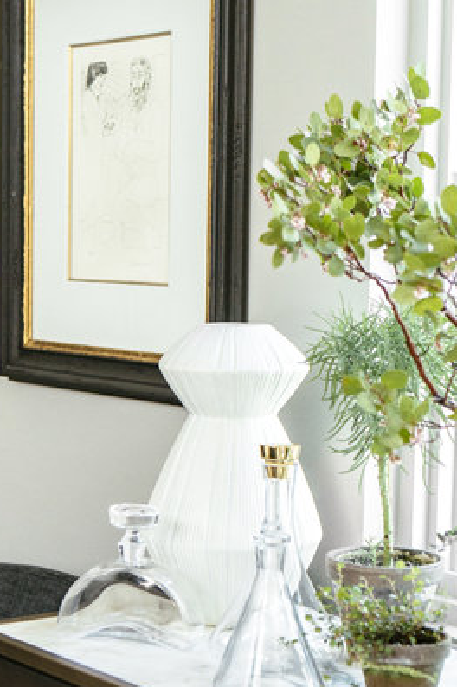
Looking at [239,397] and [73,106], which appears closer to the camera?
[239,397]

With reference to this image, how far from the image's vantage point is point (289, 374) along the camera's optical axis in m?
1.88

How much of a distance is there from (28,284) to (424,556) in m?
1.18

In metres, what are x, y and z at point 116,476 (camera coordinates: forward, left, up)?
(2.45, 0.20, -0.24)

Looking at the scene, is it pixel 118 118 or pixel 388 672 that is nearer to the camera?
pixel 388 672

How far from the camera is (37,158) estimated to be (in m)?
2.60

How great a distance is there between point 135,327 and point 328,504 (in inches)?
21.4

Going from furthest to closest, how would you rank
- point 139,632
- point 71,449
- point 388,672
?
point 71,449 > point 139,632 > point 388,672

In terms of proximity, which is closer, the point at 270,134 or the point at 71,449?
the point at 270,134

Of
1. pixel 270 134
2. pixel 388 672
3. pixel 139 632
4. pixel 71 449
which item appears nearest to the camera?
pixel 388 672

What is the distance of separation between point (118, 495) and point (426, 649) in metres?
1.10

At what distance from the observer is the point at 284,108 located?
6.91 feet

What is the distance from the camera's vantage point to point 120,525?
183cm

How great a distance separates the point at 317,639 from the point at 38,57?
4.38 feet

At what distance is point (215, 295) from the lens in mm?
2199

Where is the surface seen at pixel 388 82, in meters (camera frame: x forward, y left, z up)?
(1.98, -0.23, 0.38)

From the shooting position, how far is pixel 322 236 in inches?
61.9

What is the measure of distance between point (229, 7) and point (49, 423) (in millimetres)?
875

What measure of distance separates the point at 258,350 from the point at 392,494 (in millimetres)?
336

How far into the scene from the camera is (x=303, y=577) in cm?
175

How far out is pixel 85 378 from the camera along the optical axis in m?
2.49

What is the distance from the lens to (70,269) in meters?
2.53

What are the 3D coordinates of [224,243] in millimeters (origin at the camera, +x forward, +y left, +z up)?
(2184, 7, 160)
